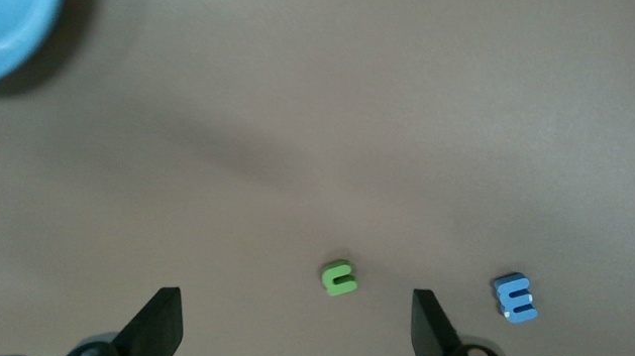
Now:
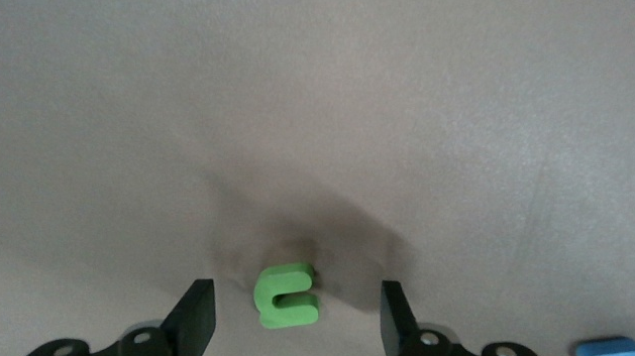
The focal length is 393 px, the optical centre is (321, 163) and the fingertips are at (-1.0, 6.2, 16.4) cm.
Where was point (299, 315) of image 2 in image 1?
[347, 286]
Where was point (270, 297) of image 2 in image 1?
[331, 279]
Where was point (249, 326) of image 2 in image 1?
[321, 296]
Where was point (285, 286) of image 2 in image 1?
[338, 273]
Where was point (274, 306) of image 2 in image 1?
[333, 283]
